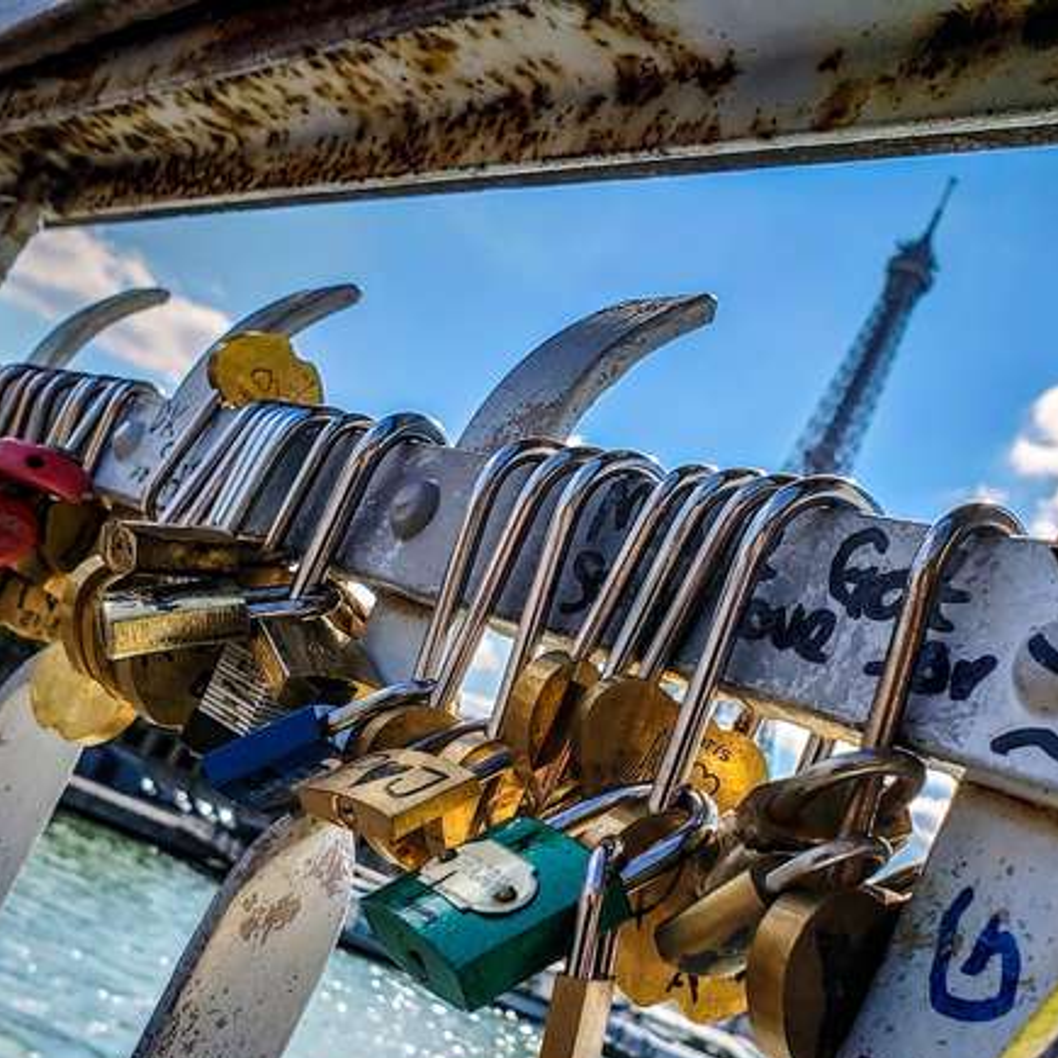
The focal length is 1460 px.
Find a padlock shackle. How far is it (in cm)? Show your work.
Location: (733, 614)
Endpoints: (653, 806), (815, 475)
Apparent size = √((815 − 653)² + (806 − 475)²) = 369 px
Real size ≈ 8.1 cm
Depth = focal length × real size / apparent size = 1460 × 8.1 / 369 = 32.0 cm
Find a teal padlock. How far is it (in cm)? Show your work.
Location: (511, 898)
Endpoints: (390, 957), (711, 806)
Apparent size = √((711 − 390)² + (957 − 806)²) = 355 px
Real size ≈ 6.7 cm
Depth = focal length × real size / apparent size = 1460 × 6.7 / 355 = 27.6 cm
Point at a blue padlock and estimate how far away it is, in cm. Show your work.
Location: (293, 747)
Endpoints: (212, 786), (426, 682)
Apparent size = √((426 − 212)² + (786 − 682)²) = 238 px
Real size ≈ 5.6 cm
Depth = focal length × real size / apparent size = 1460 × 5.6 / 238 = 34.4 cm
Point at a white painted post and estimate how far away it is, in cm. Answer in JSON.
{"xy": [239, 1000], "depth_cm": 42.2}
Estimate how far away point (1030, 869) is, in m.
0.285
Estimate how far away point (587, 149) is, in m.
0.521
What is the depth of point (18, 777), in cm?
59.0
